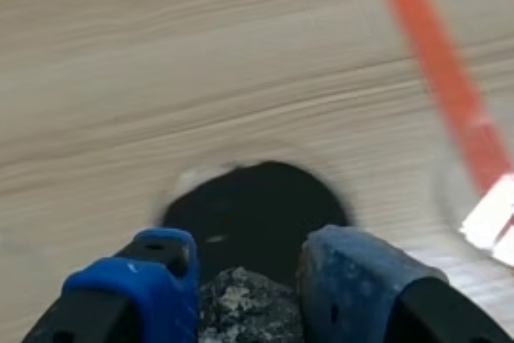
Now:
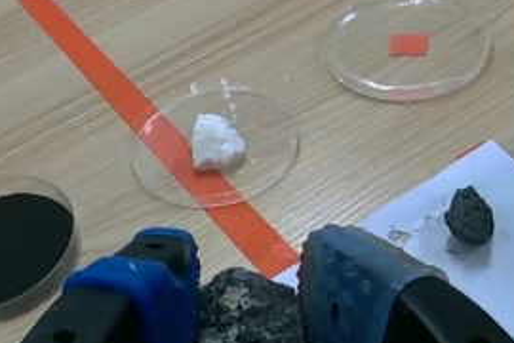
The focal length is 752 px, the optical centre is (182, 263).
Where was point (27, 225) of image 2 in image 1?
[296, 212]
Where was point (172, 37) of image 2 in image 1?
out of view
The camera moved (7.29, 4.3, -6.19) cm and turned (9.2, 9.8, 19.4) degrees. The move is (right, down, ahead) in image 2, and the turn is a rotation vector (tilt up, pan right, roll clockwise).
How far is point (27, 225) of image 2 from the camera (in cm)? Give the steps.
Same point in image 1: (296, 212)
Lens distortion: small
Without the rotation = (296, 212) rotated by (-9.2, -9.8, -19.4) degrees = (166, 318)
Shift in x = 166 - 27 = 139 px
Pixels from centre = 166 - 182 = -16 px
Depth = (focal length * move right - pixels from centre * move ahead) / shift = (752 * 7.29 - (-16) * (-6.19)) / 139 = (5482.08 - 99.04) / 139 = 5383.04 / 139 = 38.7 cm
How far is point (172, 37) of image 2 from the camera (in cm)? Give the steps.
Same point in image 1: out of view, so can't triangulate
Estimated depth: about 47.4 cm
